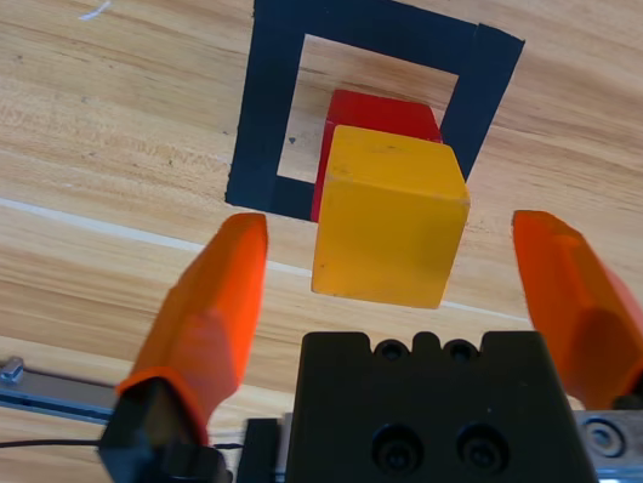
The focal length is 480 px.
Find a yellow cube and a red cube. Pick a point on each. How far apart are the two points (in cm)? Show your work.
Yellow cube: pixel (394, 203), depth ≈ 12.6 cm
Red cube: pixel (357, 109), depth ≈ 17.6 cm
Gap in the image plane ≈ 3.6 cm
Depth gap = 17.6 - 12.6 = 5.0 cm
Straight-line distance = √(gap in the image plane² + depth gap²) = √(3.6² + 5.0²) = 6.2 cm
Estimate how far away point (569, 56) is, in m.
0.18
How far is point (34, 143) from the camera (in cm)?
20.5
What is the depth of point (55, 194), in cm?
21.7
